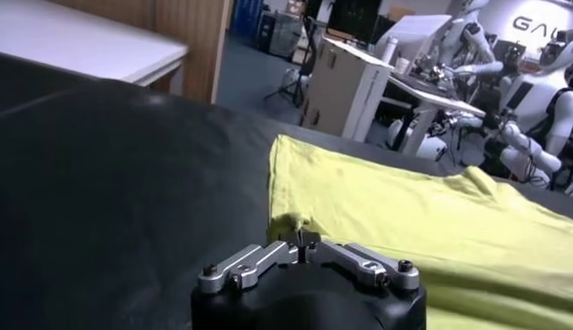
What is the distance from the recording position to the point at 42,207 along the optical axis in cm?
24.5

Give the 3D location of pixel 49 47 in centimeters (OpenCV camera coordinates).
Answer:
(-48.9, -24.4, 60.1)

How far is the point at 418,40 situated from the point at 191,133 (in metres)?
2.288

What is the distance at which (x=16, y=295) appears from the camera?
0.599ft

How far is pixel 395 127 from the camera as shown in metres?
3.050

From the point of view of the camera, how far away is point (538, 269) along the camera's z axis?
0.354 meters

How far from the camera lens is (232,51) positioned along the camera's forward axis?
5231 millimetres

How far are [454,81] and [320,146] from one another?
2733 millimetres

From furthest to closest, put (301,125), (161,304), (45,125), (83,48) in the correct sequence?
1. (301,125)
2. (83,48)
3. (45,125)
4. (161,304)

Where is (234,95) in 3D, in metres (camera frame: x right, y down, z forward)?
(-0.579, -0.774, 3.245)

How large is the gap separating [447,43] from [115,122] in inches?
116.06

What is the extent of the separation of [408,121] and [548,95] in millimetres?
885

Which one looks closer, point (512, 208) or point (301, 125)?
point (512, 208)

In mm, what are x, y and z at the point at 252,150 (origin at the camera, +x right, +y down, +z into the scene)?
(-50, -23, 436)

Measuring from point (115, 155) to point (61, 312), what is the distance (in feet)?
0.631

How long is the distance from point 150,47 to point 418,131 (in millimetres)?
1290

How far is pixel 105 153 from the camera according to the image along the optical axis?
332 millimetres

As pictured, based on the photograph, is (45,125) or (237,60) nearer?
(45,125)

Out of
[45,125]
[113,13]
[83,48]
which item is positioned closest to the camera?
[45,125]

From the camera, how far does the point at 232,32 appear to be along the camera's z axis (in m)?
6.855

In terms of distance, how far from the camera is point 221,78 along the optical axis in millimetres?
3679

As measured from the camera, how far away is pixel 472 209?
1.482 feet

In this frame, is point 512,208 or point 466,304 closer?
point 466,304
